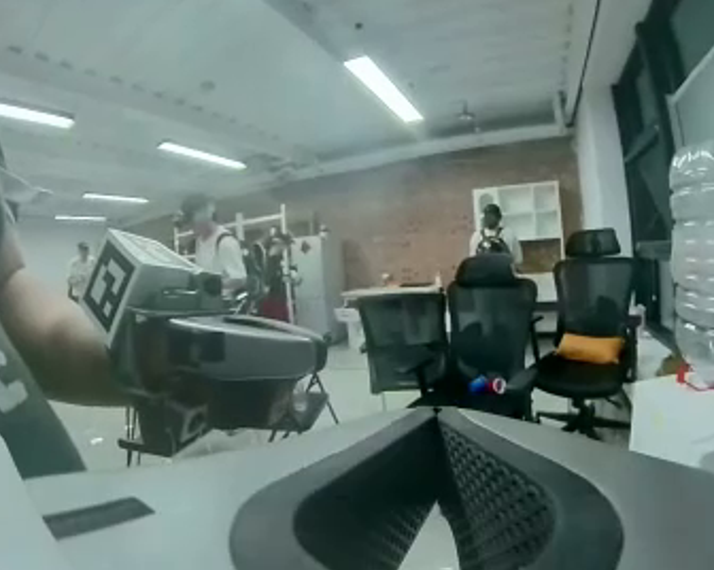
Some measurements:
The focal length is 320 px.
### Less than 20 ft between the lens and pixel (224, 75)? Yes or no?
Yes

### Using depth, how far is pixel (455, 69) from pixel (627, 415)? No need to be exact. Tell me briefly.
Just about 10 ft.

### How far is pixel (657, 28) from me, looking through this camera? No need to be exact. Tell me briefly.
Approximately 3 ft.

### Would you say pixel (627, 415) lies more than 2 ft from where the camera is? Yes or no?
Yes

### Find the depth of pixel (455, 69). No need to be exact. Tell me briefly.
About 8 ft.

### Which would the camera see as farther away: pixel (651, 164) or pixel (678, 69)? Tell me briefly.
My answer is pixel (651, 164).

